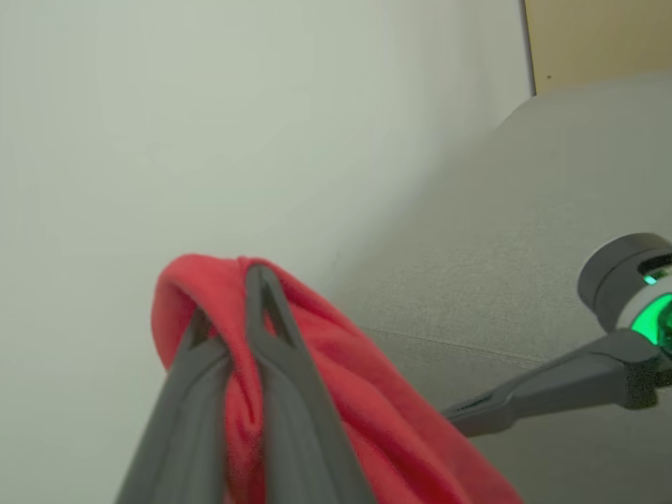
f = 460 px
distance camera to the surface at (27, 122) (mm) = 554
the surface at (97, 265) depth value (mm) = 646
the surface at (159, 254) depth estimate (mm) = 725
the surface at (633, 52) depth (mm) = 1829
